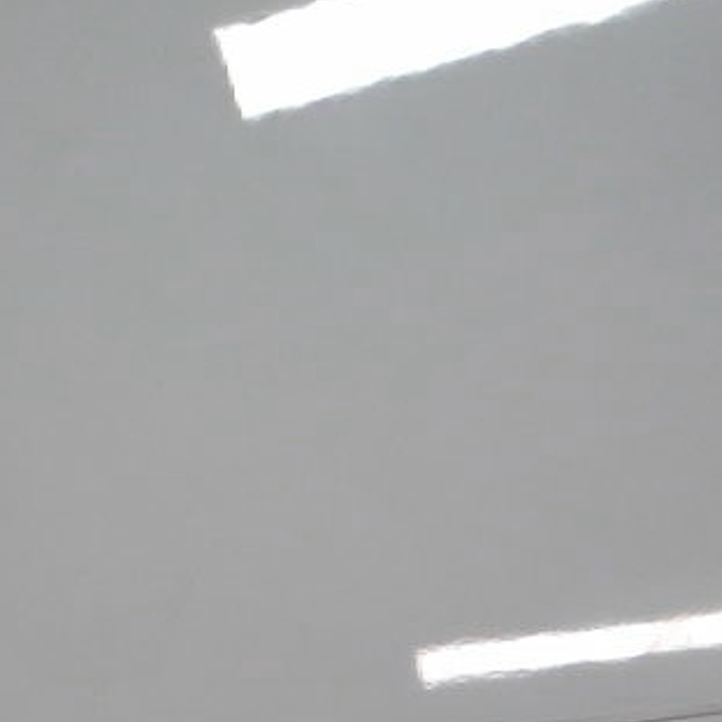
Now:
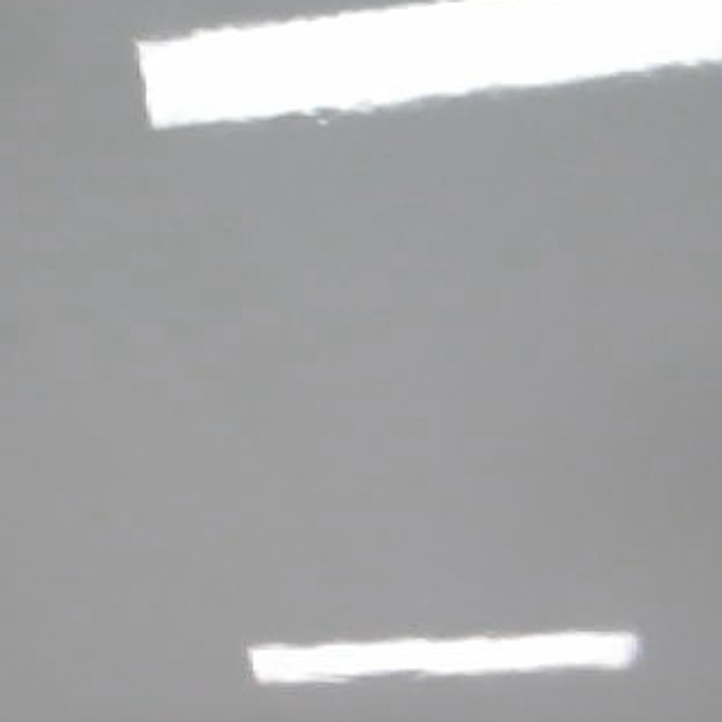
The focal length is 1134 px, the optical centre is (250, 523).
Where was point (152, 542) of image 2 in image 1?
[229, 324]
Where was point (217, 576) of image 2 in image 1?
[304, 349]
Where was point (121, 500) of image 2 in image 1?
[192, 286]
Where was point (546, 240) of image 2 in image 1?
out of view
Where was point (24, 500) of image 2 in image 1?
[90, 304]
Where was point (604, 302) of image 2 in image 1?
out of view
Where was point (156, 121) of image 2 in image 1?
out of view
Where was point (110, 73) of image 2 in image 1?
out of view
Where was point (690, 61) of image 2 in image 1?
out of view
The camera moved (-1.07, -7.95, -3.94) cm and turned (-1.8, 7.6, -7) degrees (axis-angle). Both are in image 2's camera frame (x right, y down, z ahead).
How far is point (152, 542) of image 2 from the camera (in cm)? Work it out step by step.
In image 1: (229, 324)
Lens distortion: small
Without the rotation = (229, 324) rotated by (1.8, -7.6, 7) degrees = (104, 275)
Parallax in y = 275 - 542 = -267 px
Pixels from centre = 275 - 523 = -248 px
Depth = (focal length · move down - pixels from centre · move ahead) / parallax = (1134 · (-7.95) - (-248) · (-3.94)) / (-267) = (-9015.3 - 977.12) / (-267) = -9992.42 / (-267) = 37.4 cm
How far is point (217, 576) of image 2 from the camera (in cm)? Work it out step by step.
In image 1: (304, 349)
Lens distortion: small
Without the rotation = (304, 349) rotated by (1.8, -7.6, 7) degrees = (177, 311)
Parallax in y = 311 - 576 = -265 px
Pixels from centre = 311 - 523 = -212 px
Depth = (focal length · move down - pixels from centre · move ahead) / parallax = (1134 · (-7.95) - (-212) · (-3.94)) / (-265) = (-9015.3 - 835.28) / (-265) = -9850.58 / (-265) = 37.2 cm
